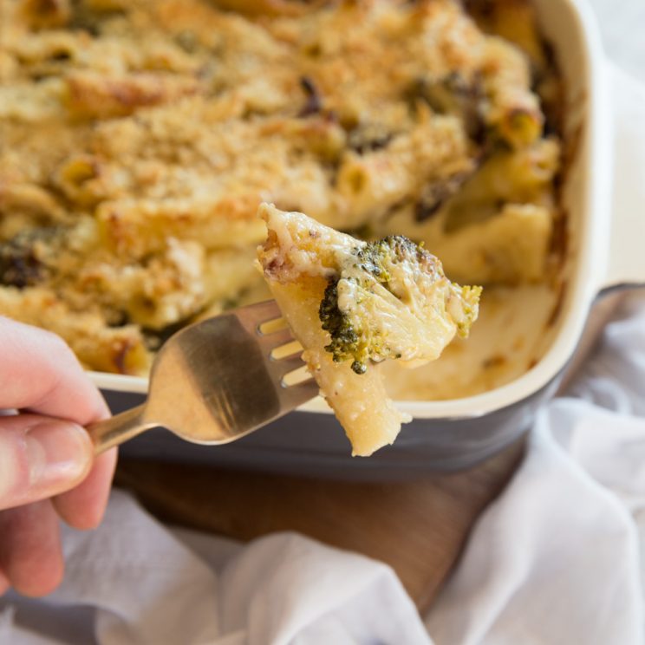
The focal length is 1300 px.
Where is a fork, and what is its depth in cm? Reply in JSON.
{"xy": [215, 381], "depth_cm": 26.9}
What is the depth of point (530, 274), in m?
0.354
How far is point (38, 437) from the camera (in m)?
0.259
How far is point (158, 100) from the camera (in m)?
0.363
